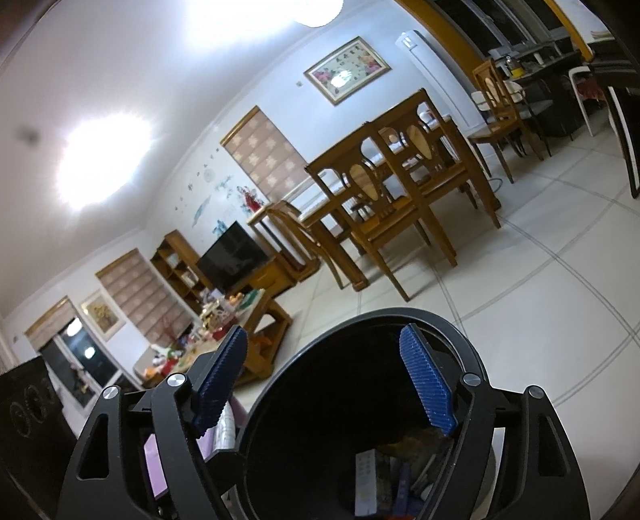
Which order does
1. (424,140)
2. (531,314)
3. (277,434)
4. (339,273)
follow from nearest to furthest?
(277,434) → (531,314) → (424,140) → (339,273)

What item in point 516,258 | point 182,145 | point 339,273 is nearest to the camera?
point 516,258

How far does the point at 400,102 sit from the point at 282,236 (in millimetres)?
2767

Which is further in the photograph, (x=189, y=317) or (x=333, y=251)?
(x=189, y=317)

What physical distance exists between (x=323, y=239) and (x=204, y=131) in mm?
3019

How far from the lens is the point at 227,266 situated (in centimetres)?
380.6

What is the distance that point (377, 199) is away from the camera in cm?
138.4

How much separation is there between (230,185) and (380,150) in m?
3.023

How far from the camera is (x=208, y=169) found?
142.27 inches

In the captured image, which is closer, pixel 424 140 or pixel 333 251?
pixel 424 140

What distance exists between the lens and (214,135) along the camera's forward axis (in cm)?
337.1

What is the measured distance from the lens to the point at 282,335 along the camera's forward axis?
235.9 cm

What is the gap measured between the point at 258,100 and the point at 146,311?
3.914 m

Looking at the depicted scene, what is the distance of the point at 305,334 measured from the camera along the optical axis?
2092mm

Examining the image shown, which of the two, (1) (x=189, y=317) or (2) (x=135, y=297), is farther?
(1) (x=189, y=317)

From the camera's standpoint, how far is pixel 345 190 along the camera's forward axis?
4.466ft

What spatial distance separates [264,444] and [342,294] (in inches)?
80.89

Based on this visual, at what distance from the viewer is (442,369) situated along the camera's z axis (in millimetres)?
89

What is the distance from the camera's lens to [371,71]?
2.676 metres

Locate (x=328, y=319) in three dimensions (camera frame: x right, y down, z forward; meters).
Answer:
(0.071, 0.500, 2.062)

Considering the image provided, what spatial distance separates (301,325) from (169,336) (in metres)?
2.879

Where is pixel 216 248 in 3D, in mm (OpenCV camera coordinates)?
(-1634, -194, 3732)

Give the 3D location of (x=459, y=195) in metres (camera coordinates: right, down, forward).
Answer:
(1.421, -0.674, 2.213)
